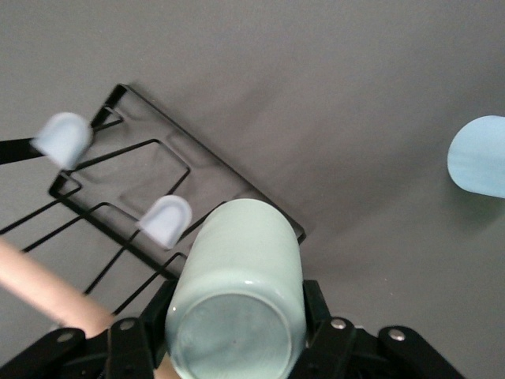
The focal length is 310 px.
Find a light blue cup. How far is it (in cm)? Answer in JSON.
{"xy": [476, 158], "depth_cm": 27.0}
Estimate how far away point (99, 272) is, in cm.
32.8
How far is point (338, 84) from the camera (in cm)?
28.7
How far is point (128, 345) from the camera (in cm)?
9.8
